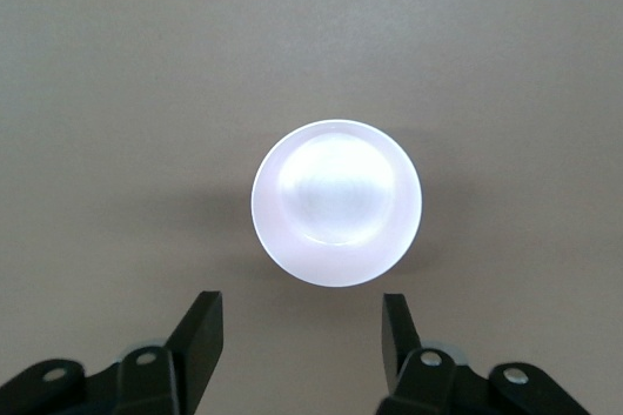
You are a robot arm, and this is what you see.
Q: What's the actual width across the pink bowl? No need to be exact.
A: About 5 in, judging by the image.
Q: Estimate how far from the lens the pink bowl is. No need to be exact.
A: It's about 14 in away.
